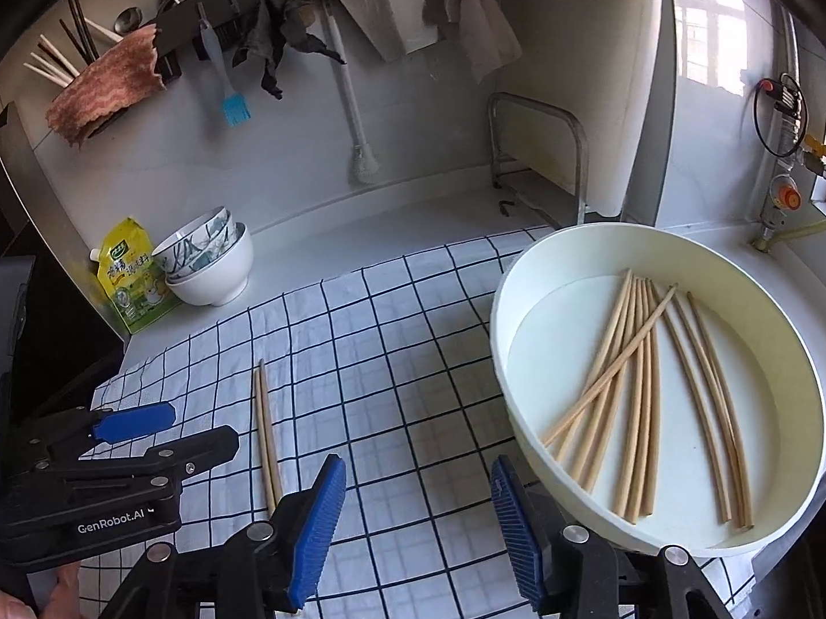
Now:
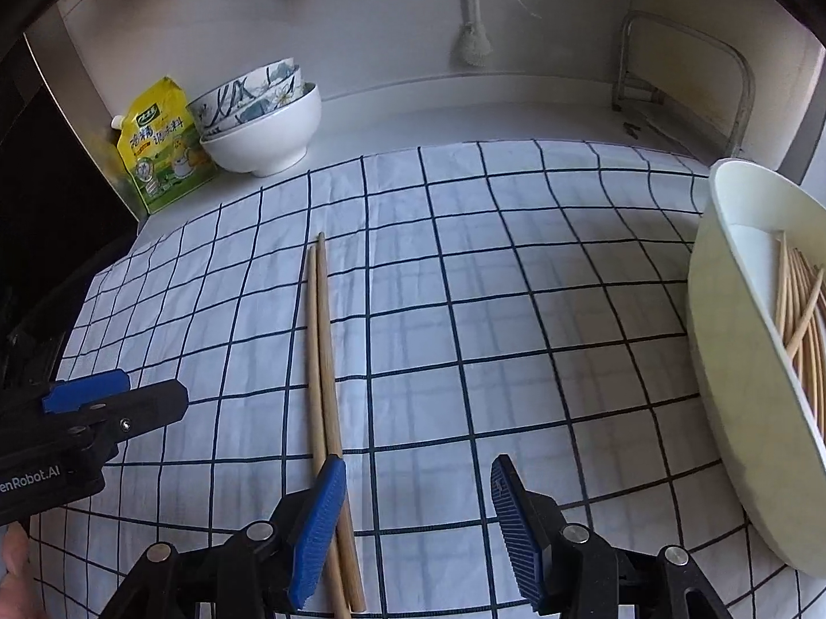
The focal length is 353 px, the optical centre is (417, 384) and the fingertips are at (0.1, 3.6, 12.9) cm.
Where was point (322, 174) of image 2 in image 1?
[257, 310]
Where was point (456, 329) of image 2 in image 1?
[346, 420]
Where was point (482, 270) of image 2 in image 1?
[364, 376]
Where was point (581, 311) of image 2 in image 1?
[430, 392]
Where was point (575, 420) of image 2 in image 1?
[421, 468]
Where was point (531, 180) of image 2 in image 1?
[402, 293]
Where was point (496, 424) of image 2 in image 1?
[371, 477]
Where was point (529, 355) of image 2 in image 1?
[391, 431]
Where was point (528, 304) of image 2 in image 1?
[392, 396]
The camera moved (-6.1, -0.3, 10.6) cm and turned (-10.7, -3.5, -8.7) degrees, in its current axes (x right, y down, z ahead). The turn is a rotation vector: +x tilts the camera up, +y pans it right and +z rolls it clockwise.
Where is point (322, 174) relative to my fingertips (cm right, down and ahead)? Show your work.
Same point in image 1: (257, 310)
Lens distortion: too large to triangulate
Depth ≈ 24.7 cm
Right of the camera ≈ -7.9 cm
Down from the camera ≈ -17.3 cm
From the fingertips = (right, down, depth) - fingertips = (-7.9, -17.3, 24.7) - (0.1, 3.6, 12.9) = (-8.0, -20.9, 11.8) cm
If I closed now, would that point be between the fingertips? no
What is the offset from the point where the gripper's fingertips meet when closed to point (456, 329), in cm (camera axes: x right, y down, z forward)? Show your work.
Same point in image 1: (346, 420)
Lens distortion: small
With the camera's turn undone = (346, 420) rotated by (10.7, 3.5, 8.7) degrees = (369, 345)
Parallax in x = 369 - 456 = -87 px
Pixels from centre = 369 - 417 = -48 px
Depth = (focal length * move right - pixels from centre * move ahead) / parallax = (353 * (-6.1) - (-48) * 10.6) / (-87) = (-2153.3 - (-508.8)) / (-87) = -1644.5 / (-87) = 18.9 cm
Right of the camera = (x - centre x) * depth / focal length = (456 - 417) * 18.9 / 353 = 2.1 cm
Down from the camera = (y - centre y) * depth / focal length = (329 - 384) * 18.9 / 353 = -2.9 cm
From the fingertips = (right, down, depth) - fingertips = (2.1, -2.9, 18.9) - (0.1, 3.6, 12.9) = (2.0, -6.5, 6.0) cm
If I closed now, would that point be between the fingertips? no
